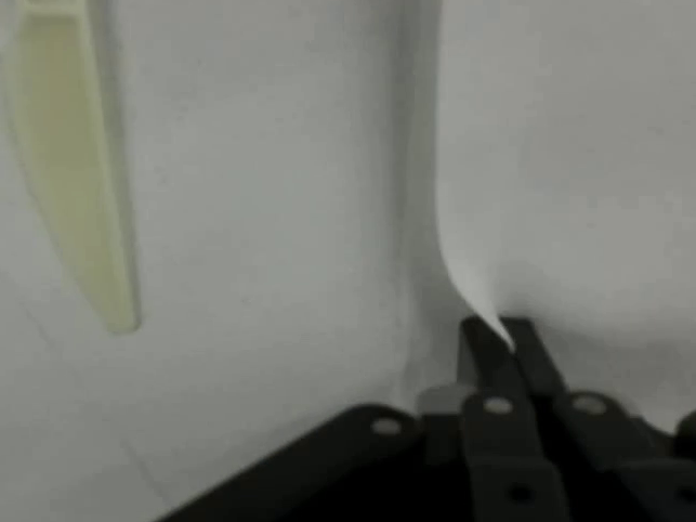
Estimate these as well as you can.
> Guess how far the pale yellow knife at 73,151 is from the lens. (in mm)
approximately 152 mm
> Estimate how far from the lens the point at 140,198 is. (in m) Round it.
approximately 0.16 m
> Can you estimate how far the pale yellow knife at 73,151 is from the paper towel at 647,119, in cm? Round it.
approximately 11 cm
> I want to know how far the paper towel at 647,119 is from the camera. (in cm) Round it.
approximately 15 cm
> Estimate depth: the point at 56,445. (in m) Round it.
approximately 0.19 m
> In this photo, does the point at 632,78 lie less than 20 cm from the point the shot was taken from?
yes
